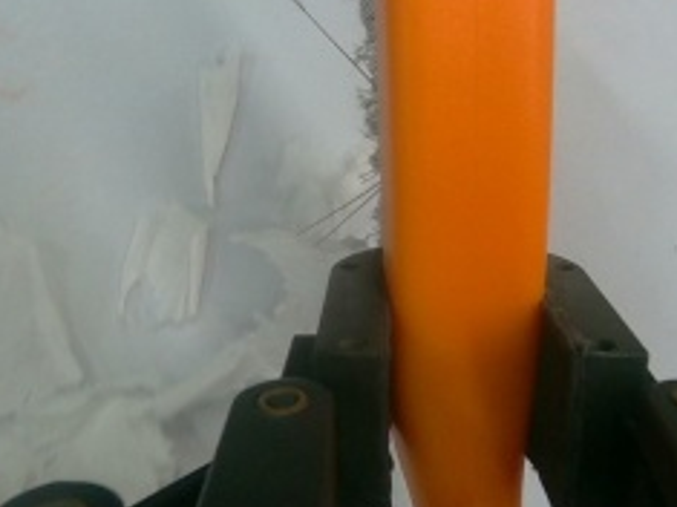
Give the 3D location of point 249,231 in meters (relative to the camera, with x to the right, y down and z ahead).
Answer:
(-0.030, -0.007, 0.220)

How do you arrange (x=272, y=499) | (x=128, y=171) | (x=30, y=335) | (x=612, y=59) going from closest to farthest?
(x=272, y=499), (x=30, y=335), (x=128, y=171), (x=612, y=59)

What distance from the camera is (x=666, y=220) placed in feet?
0.751

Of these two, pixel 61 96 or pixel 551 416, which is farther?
pixel 61 96

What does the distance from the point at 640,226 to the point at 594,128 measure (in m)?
0.043

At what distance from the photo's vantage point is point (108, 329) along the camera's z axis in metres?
0.207

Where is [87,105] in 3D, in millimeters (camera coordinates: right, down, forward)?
(-89, -53, 234)

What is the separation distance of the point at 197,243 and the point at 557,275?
0.147m

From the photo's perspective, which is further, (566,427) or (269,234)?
(269,234)

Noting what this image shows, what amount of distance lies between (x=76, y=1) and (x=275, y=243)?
12.3 cm

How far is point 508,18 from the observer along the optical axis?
0.252ft

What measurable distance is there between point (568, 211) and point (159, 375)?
0.506 ft

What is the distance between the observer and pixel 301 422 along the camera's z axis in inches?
2.69

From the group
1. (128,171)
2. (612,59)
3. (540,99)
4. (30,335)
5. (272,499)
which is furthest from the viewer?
(612,59)

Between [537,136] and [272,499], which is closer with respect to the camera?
[272,499]

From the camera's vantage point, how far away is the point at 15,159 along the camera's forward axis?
22.6 centimetres

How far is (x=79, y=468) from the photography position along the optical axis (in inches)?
7.60

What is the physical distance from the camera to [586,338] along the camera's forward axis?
0.247 feet

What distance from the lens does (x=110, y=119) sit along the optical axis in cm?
23.3

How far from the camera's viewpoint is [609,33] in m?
0.256

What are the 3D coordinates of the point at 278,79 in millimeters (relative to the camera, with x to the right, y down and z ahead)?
(-22, -66, 240)

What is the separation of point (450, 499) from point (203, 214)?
0.153m

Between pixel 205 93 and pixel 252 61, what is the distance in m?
0.022
